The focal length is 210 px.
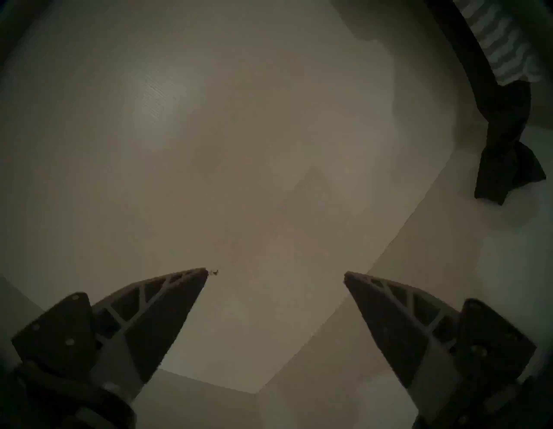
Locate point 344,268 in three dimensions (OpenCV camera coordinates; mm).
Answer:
(146, 116, 433)

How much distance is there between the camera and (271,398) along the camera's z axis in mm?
427

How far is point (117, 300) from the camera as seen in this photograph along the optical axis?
66 mm

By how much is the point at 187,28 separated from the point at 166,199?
0.238 metres

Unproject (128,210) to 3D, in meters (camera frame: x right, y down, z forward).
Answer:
(-0.209, -0.004, 0.280)

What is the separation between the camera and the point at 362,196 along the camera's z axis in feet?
1.302

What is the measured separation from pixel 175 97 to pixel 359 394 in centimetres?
54.8

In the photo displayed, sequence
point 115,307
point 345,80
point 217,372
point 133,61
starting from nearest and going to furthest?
1. point 115,307
2. point 133,61
3. point 345,80
4. point 217,372

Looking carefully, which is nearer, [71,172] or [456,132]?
[71,172]

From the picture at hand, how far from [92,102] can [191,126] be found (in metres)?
0.139

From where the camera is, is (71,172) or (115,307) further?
(71,172)

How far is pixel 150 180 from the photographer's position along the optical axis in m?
0.279

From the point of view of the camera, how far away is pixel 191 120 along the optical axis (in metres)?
0.276

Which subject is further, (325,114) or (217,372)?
(217,372)

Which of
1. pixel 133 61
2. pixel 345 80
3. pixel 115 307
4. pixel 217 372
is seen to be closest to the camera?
pixel 115 307

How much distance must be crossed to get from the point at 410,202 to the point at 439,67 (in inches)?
12.08

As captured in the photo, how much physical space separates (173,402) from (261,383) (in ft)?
0.719

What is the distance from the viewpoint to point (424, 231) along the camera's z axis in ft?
1.340

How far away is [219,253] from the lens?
1.115 ft

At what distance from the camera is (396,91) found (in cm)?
35.6

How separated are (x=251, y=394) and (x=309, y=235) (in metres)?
0.429

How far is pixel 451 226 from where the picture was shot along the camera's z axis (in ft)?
1.201

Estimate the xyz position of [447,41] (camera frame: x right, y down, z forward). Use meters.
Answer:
(0.406, -0.402, 0.359)
